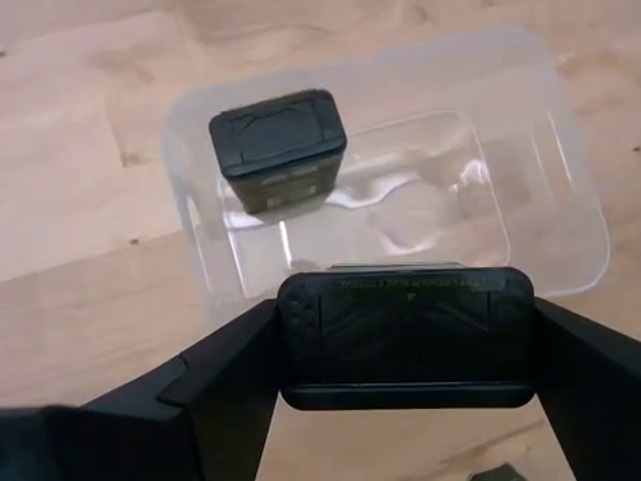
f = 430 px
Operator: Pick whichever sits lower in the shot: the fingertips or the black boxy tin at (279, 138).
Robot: the fingertips
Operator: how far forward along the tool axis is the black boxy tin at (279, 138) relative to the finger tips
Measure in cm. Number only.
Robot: 9.9
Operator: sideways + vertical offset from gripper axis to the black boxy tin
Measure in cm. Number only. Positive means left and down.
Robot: [4.4, -3.4]
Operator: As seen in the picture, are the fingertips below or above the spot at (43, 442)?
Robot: above
